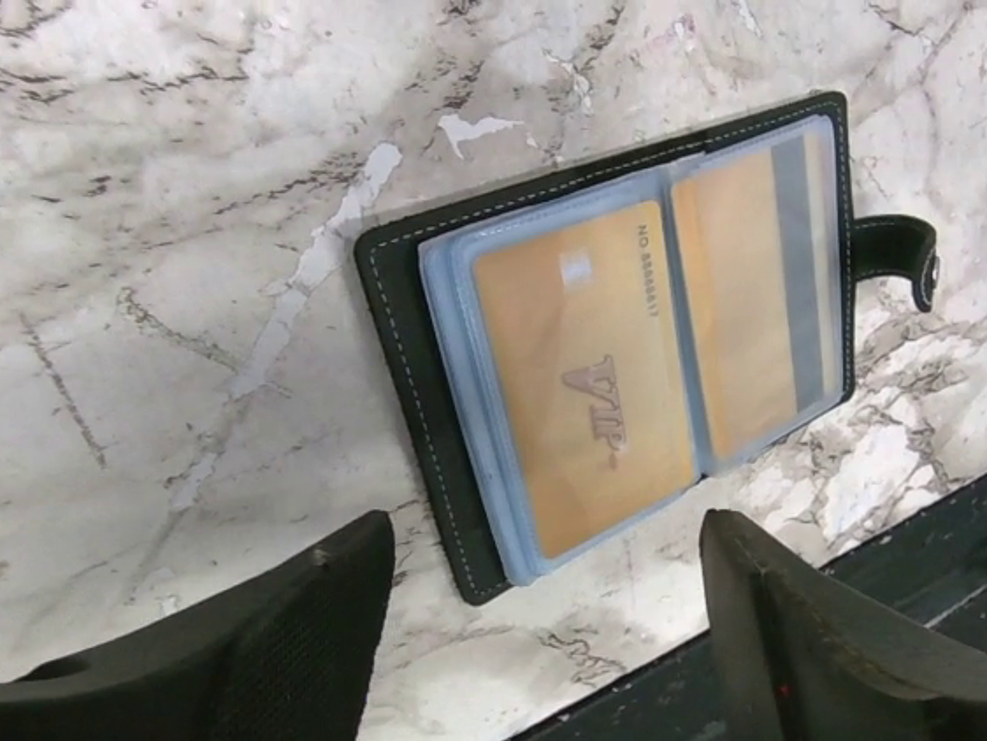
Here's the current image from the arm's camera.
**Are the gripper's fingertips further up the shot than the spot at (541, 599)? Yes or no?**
yes

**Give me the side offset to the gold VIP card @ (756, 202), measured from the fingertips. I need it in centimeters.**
5.6 to the right

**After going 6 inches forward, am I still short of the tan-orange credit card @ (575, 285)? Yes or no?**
no

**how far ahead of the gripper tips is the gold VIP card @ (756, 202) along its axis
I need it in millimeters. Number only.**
102

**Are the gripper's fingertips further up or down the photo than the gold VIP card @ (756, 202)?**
down

